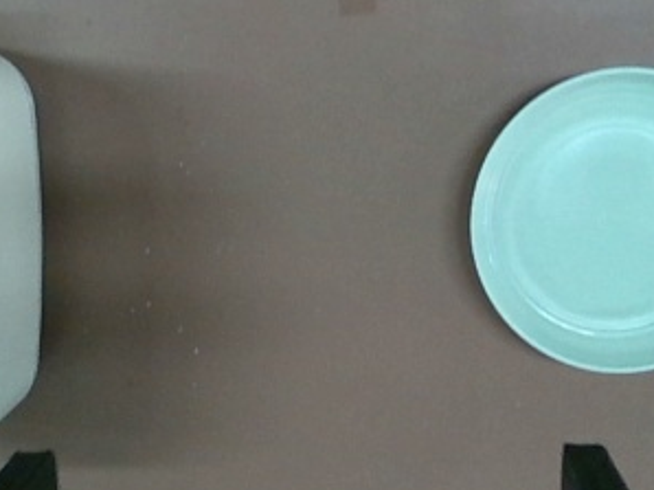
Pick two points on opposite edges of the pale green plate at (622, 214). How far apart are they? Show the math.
Physical size ≈ 19.9 cm
Edges: (625, 69), (625, 370)
Apparent size = 370 - 69 = 301 px
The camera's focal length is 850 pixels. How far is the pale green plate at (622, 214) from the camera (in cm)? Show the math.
Depth = focal length × physical size / apparent size = 850 × 19.9 / 301 = 56.2 cm
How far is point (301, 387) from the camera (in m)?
0.582
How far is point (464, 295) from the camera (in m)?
0.575
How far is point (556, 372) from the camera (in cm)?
57.9
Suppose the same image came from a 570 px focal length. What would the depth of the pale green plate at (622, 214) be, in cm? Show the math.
Depth = focal length × physical size / apparent size = 570 × 19.9 / 301 = 37.7 cm
